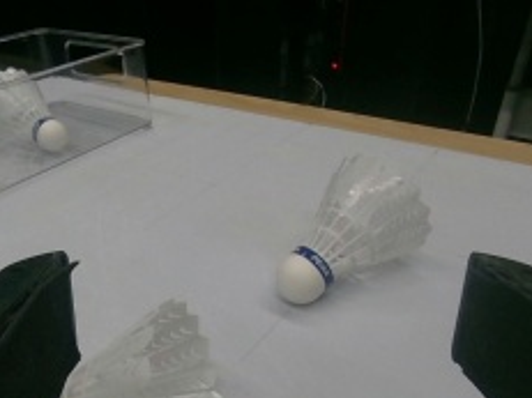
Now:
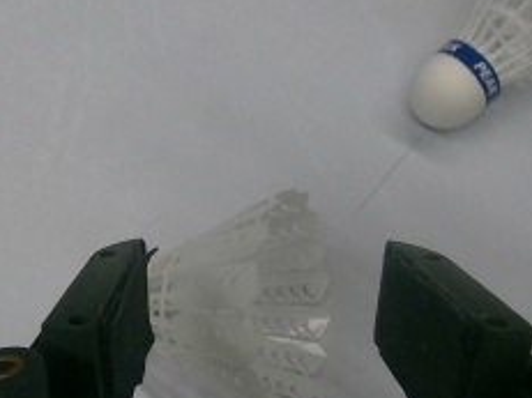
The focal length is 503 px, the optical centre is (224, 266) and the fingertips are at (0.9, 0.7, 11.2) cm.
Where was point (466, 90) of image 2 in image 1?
[309, 273]
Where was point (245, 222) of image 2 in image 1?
[136, 329]
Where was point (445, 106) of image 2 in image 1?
[299, 286]
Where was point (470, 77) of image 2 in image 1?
[310, 264]
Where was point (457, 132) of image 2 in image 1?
[312, 307]
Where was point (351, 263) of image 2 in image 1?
[241, 390]
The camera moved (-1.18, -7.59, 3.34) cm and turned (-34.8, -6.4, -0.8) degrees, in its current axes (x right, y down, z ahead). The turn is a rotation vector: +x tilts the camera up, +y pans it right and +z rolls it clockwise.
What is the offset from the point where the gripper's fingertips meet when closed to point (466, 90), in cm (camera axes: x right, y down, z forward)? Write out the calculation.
In image 1: (309, 273)
Lens distortion: small
With the camera's turn undone = (309, 273) rotated by (34.8, 6.4, 0.8) degrees = (397, -77)
Parallax in y = -77 - 90 = -167 px
Pixels from centre = -77 - 266 = -343 px
Depth = (focal length × move down - pixels from centre × move ahead) / parallax = (503 × (-7.59) - (-343) × 3.34) / (-167) = (-3817.77 - (-1145.62)) / (-167) = -2672.15 / (-167) = 16.0 cm
Right of the camera = (x - centre x) × depth / focal length = (466 - 224) × 16.0 / 503 = 7.7 cm
Down from the camera = (y - centre y) × depth / focal length = (90 - 266) × 16.0 / 503 = -5.6 cm
From the fingertips = (right, down, depth) - fingertips = (7.7, -5.6, 16.0) - (0.9, 0.7, 11.2) = (6.8, -6.3, 4.8) cm
Between the fingers? no
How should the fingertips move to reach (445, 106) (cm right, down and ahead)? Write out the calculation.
In image 1: (299, 286)
Lens distortion: small
With the camera's turn undone = (299, 286) rotated by (34.8, 6.4, 0.8) degrees = (382, -57)
Parallax in y = -57 - 106 = -163 px
Pixels from centre = -57 - 266 = -323 px
Depth = (focal length × move down - pixels from centre × move ahead) / parallax = (503 × (-7.59) - (-323) × 3.34) / (-163) = (-3817.77 - (-1078.82)) / (-163) = -2738.95 / (-163) = 16.8 cm
Right of the camera = (x - centre x) × depth / focal length = (445 - 224) × 16.8 / 503 = 7.4 cm
Down from the camera = (y - centre y) × depth / focal length = (106 - 266) × 16.8 / 503 = -5.3 cm
From the fingertips = (right, down, depth) - fingertips = (7.4, -5.3, 16.8) - (0.9, 0.7, 11.2) = (6.5, -6.0, 5.6) cm
Between the fingers? no
